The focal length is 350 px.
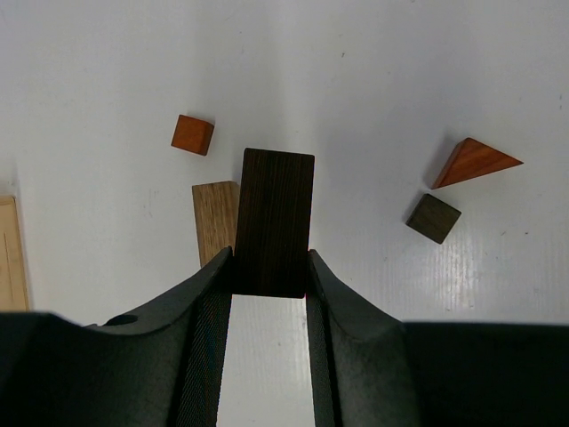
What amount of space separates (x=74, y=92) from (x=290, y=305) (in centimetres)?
30.2

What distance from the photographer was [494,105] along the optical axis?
271mm

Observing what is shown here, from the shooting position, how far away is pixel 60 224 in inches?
14.08

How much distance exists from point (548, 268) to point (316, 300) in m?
0.26

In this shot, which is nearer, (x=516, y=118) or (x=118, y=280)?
(x=516, y=118)

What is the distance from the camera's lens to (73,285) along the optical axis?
14.03 inches

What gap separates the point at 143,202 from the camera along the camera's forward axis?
0.34 meters

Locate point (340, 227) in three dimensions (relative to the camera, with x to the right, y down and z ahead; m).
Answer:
(0.049, 0.010, 0.298)

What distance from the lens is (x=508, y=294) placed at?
0.895 feet

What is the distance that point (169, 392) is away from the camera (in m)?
0.07

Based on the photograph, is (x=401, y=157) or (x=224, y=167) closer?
(x=401, y=157)

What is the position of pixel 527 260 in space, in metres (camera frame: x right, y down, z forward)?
(0.191, 0.035, 0.269)

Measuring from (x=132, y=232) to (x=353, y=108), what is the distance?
0.24 m

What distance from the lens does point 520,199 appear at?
269 millimetres

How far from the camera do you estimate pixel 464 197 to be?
277mm

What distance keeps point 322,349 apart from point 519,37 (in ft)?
1.00

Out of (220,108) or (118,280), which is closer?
(220,108)
